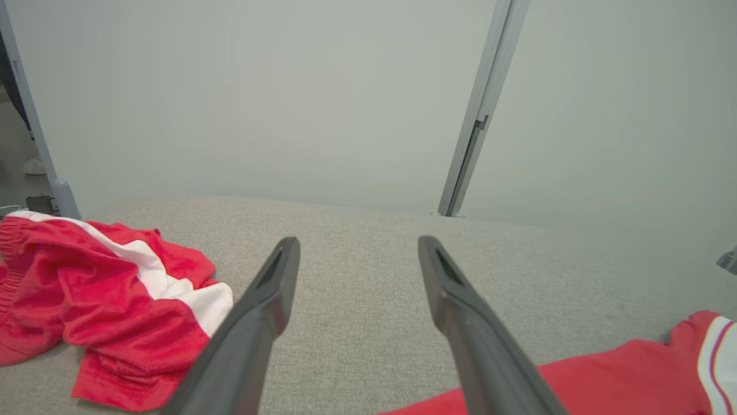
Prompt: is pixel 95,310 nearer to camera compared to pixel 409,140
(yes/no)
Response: yes

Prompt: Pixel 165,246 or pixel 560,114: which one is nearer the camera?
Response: pixel 165,246

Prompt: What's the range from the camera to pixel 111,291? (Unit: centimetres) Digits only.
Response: 23

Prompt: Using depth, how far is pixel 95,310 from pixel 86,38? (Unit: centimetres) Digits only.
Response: 67

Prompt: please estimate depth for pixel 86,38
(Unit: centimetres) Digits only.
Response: 57

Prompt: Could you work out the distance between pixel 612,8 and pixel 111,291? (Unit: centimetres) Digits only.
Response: 96

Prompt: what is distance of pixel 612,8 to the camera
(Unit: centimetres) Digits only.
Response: 61

